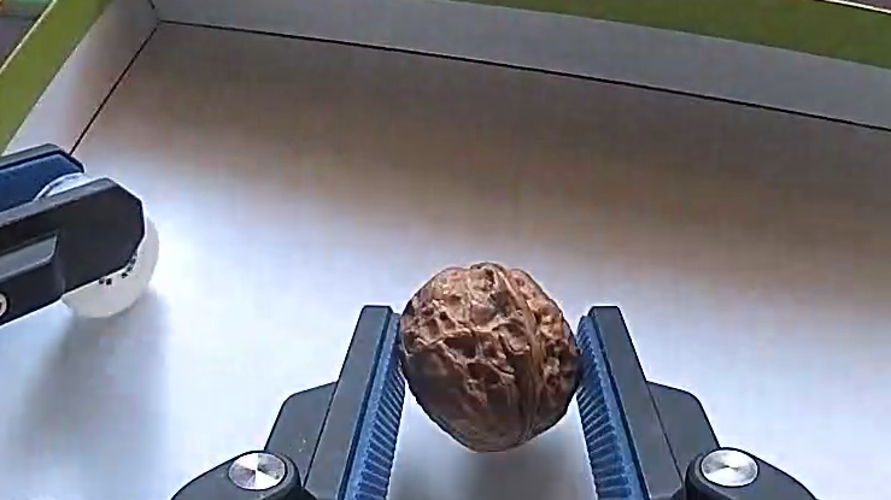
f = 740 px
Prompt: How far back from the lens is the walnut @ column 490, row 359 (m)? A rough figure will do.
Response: approximately 0.11 m

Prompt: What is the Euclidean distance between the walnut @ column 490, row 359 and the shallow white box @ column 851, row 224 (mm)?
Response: approximately 81 mm

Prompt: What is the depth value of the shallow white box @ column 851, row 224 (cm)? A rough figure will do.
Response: approximately 14 cm

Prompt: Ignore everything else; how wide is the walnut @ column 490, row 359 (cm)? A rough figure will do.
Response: approximately 3 cm

